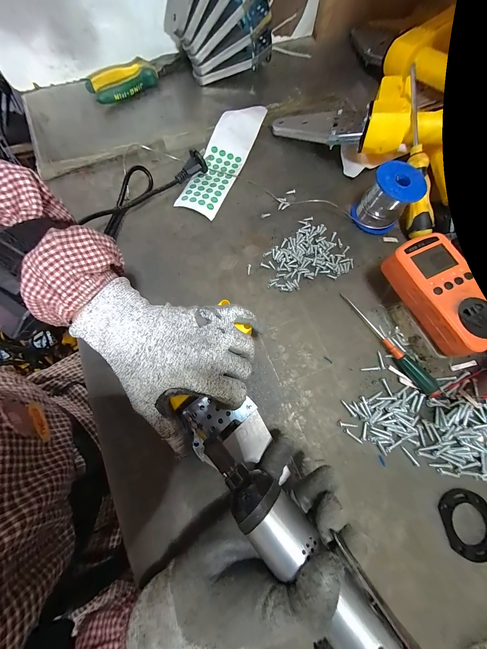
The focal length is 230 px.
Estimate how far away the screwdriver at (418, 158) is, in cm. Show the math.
Edge pixels: (414, 65), (413, 239)
Real span across the line of sight ~ 23.0 cm
Span in the image = sqrt((414 - 413)**2 + (239 - 65)**2) = 174 px
Distance = focal length * real span / span in the image = 230 * 23.0 / 174 = 30.4 cm
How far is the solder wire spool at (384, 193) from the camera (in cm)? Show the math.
Edge pixels: (417, 168), (358, 227)
Real span across the line of sight ~ 11.1 cm
Span in the image = sqrt((417 - 358)**2 + (227 - 168)**2) = 83 px
Distance = focal length * real span / span in the image = 230 * 11.1 / 83 = 30.8 cm
